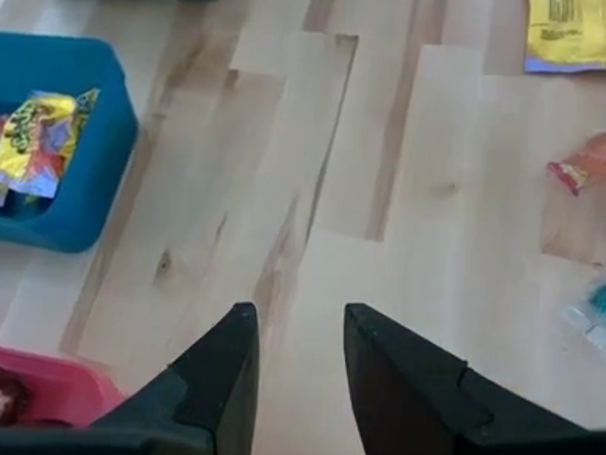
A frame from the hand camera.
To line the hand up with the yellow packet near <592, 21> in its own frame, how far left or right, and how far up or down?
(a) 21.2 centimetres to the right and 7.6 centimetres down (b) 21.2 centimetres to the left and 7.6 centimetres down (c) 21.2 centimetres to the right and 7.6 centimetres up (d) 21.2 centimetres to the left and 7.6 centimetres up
(c) 21.2 centimetres to the right and 7.6 centimetres up
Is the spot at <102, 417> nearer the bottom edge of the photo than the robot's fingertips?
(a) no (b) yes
(b) yes
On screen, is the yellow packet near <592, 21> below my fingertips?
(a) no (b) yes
(a) no
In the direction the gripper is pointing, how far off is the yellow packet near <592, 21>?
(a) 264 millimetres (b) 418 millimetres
(a) 264 millimetres
